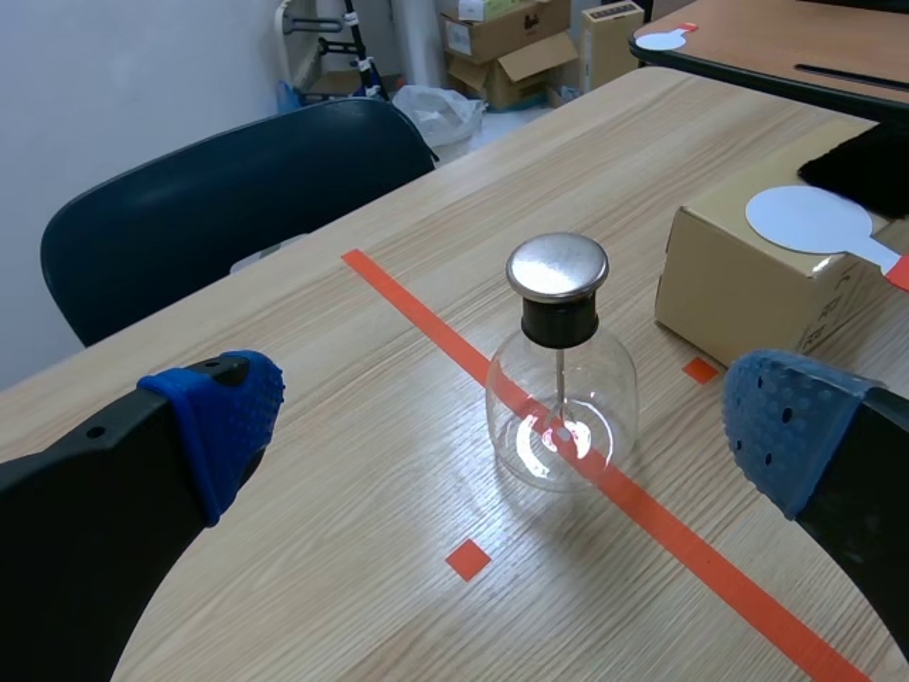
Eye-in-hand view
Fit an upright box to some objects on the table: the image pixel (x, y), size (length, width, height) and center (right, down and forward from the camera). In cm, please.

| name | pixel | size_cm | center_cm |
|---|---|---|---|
| clear glass pump bottle | [561, 401] | [8.1, 6.6, 15.3] | [5.9, 2.5, 31.5] |

